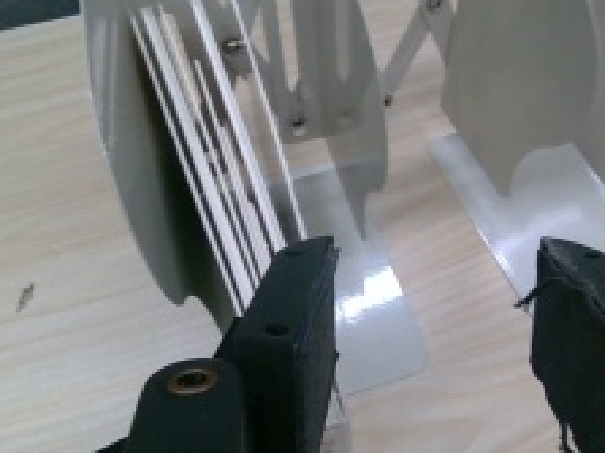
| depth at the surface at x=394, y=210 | 13.1in |
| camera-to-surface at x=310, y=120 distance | 12.8in |
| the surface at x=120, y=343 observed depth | 11.9in |
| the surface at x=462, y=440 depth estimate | 10.1in |
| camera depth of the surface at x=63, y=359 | 11.8in |
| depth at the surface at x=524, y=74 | 9.8in |
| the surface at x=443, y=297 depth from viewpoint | 11.8in |
